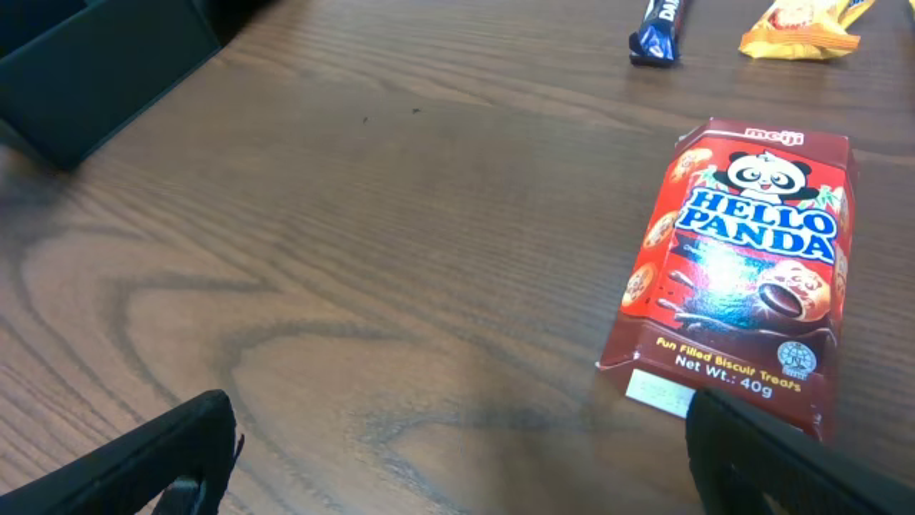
Which one's closer to the fingers, the Hello Panda box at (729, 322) or the yellow snack pack at (798, 30)? -> the Hello Panda box
